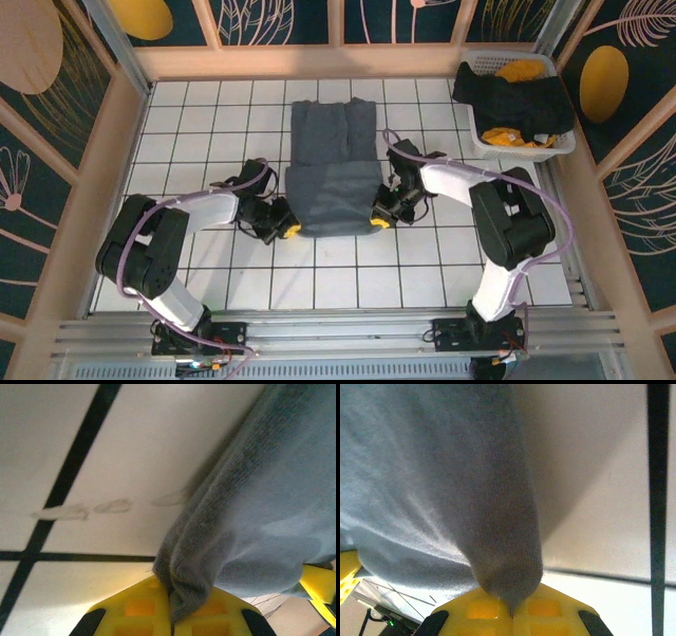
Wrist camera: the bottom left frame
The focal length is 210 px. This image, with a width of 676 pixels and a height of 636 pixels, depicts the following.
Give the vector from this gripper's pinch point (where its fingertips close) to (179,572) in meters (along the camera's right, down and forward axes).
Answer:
(0.003, -0.013, -0.021)

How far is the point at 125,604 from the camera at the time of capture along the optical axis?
7.0 cm

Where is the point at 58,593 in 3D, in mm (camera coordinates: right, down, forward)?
(-38, 29, 72)

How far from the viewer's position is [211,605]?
7.1 centimetres

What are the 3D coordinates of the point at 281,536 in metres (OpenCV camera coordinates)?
(0.068, 0.015, 0.123)

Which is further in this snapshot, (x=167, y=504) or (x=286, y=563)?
(x=286, y=563)

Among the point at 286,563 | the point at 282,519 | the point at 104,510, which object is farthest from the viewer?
the point at 286,563

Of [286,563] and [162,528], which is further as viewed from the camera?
[286,563]

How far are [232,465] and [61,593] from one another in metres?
0.073

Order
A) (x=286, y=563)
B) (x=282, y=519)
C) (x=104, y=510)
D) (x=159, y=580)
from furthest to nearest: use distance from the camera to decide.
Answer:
(x=286, y=563)
(x=282, y=519)
(x=159, y=580)
(x=104, y=510)

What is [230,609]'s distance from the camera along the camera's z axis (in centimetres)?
6.4

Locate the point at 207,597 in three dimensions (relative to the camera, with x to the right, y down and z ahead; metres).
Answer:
(0.014, 0.029, 0.071)

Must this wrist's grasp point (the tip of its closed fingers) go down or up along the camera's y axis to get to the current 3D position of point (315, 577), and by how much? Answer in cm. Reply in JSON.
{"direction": "down", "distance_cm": 3.2}

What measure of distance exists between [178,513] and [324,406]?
0.186 feet

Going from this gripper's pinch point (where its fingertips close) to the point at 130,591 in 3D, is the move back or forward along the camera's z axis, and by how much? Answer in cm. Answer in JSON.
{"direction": "back", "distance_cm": 1.9}

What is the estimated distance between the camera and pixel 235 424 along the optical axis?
6.4 centimetres

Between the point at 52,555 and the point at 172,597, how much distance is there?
4.1 centimetres

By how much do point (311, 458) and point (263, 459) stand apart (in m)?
0.030

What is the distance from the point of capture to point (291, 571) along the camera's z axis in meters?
0.177

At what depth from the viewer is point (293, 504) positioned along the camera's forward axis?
0.097m

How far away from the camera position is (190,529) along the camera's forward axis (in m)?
0.071

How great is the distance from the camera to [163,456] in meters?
0.058

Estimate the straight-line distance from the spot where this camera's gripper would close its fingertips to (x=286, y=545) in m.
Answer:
0.090

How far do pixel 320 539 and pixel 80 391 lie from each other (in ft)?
0.624

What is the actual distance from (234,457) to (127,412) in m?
0.036

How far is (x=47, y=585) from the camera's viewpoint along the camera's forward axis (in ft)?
0.219
